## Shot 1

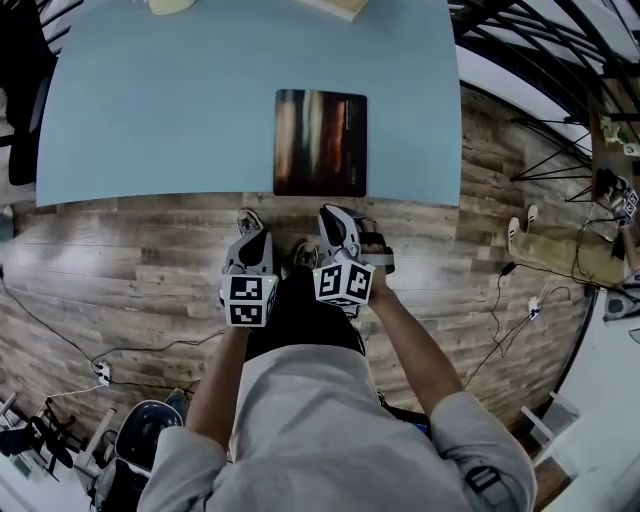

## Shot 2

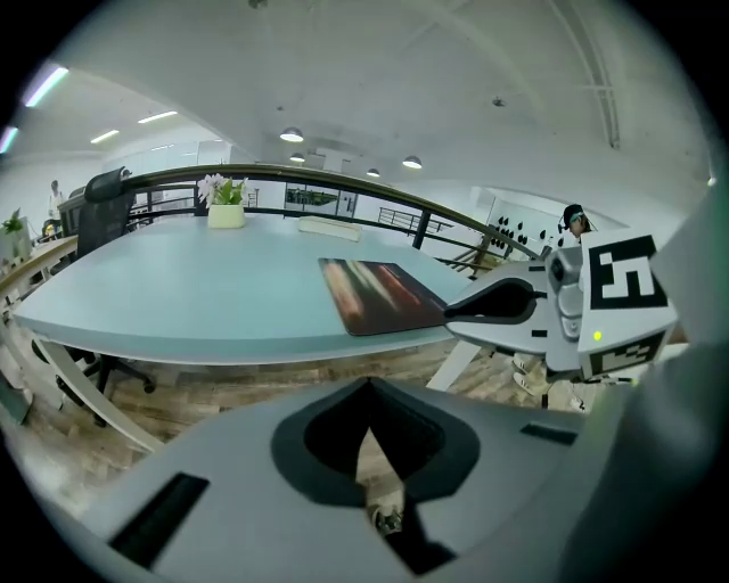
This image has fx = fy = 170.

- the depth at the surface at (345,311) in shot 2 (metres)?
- ~0.206m
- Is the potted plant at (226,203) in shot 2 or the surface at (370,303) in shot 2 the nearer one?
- The surface at (370,303) in shot 2
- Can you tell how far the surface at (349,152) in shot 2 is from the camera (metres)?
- ~4.872m
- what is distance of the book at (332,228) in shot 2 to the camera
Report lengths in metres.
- ~0.565m
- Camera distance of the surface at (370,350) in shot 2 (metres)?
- ~0.186m
